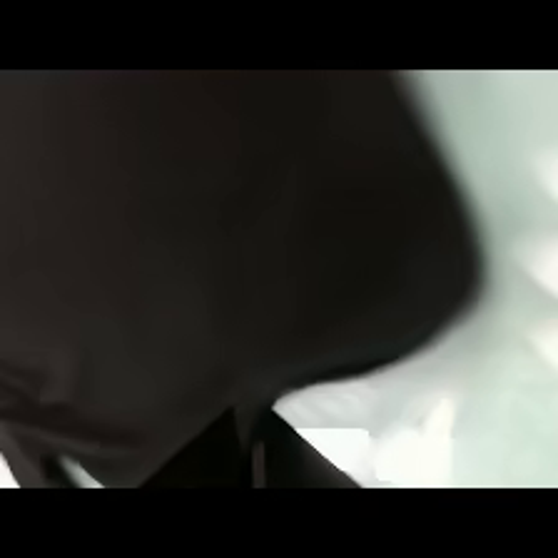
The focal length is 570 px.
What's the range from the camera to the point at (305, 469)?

0.139 metres.

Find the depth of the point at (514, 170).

0.151 metres.

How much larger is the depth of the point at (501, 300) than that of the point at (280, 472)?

0.025 metres.

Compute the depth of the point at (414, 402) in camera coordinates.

0.204 metres.

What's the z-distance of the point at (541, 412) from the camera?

0.178 metres.

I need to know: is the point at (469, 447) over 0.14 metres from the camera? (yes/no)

Yes.

